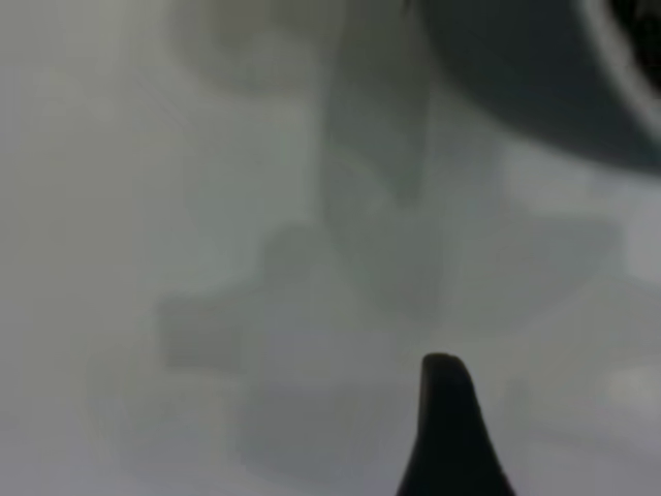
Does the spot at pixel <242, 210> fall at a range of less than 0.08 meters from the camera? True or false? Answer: false
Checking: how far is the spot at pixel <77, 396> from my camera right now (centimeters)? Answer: The spot at pixel <77, 396> sits about 20.2 centimeters away.
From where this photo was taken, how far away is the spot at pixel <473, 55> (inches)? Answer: I'd estimate 6.8 inches.
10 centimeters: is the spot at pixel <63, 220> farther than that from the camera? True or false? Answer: true
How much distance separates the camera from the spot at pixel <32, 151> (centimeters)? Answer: Looks like 18.0 centimeters.
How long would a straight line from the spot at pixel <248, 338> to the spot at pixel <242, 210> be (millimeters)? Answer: Close to 41 millimeters.
